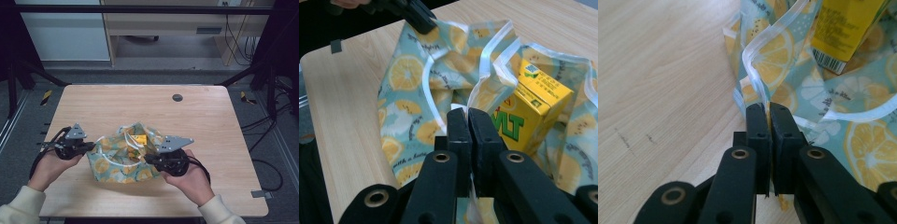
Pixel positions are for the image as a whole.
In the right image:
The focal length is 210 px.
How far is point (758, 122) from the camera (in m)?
0.088
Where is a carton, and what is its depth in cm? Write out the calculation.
Position in the image: (849, 26)
Endpoints: (821, 7), (866, 35)
Size in the image = √((866 - 821)² + (35 - 7)²) = 53 px
True size ≈ 4.3 cm
Distance = focal length · true size / size in the image = 210 · 4.3 / 53 = 17.0 cm
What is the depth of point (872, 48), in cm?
22.1
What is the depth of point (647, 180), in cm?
19.5
